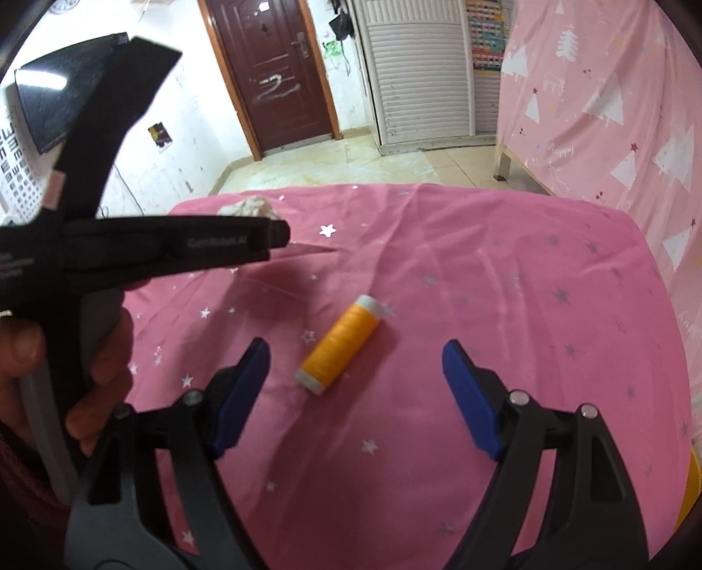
Prompt: From this vantage point, how far off is the spot at pixel (402, 77)? A rough figure will do. Reply in plain English.
Response: Looking through the camera, the spot at pixel (402, 77) is about 1.5 metres away.

Prompt: What's the camera's distance to the spot at pixel (299, 126)? A rough figure will do. Reply in plain English.
Response: The spot at pixel (299, 126) appears at a camera distance of 2.2 metres.

Prompt: Estimate the distance between the camera and the spot at pixel (310, 79). A rough figure will do. Reply in plain English.
Response: The range from the camera to the spot at pixel (310, 79) is 1.9 metres.

Prompt: Estimate the distance between the camera and the spot at pixel (266, 150). A rough figure will do. Reply in plain English.
Response: From the look of it, the spot at pixel (266, 150) is 2.4 metres from the camera.

Prompt: Compared with the spot at pixel (325, 427), is the spot at pixel (319, 138) closer to the camera?
Response: No.

Prompt: Where along the depth axis is the spot at pixel (354, 425), counting from the camera? A rough figure will do. Reply in plain English.
Response: The estimated depth of the spot at pixel (354, 425) from the camera is 0.1 metres.

Prompt: What distance separates the spot at pixel (266, 150) from the spot at pixel (354, 425)? A rough figure will do. Reply in plain English.
Response: Straight-line distance, the spot at pixel (266, 150) to the spot at pixel (354, 425): 2.8 metres.

